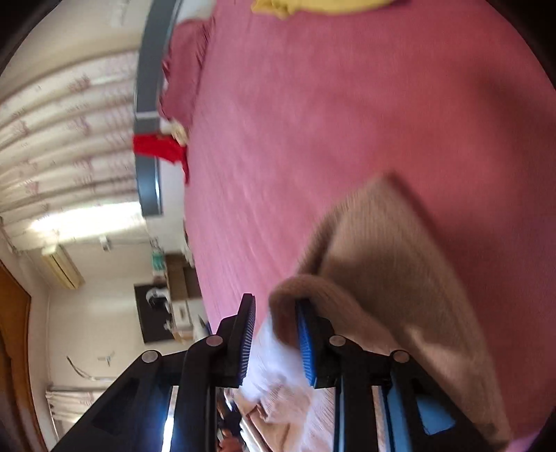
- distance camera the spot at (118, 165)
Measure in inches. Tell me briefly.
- The estimated depth of the spot at (118, 165) from the camera is 51.7 inches.
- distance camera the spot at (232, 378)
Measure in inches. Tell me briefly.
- The estimated depth of the spot at (232, 378) from the camera is 2.5 inches.
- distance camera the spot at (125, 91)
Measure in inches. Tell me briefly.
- The estimated depth of the spot at (125, 91) from the camera is 35.9 inches.
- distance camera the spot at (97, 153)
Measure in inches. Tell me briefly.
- The estimated depth of the spot at (97, 153) from the camera is 44.7 inches.
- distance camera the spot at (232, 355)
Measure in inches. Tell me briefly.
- The estimated depth of the spot at (232, 355) from the camera is 2.9 inches.
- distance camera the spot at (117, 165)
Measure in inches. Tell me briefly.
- The estimated depth of the spot at (117, 165) from the camera is 51.4 inches.
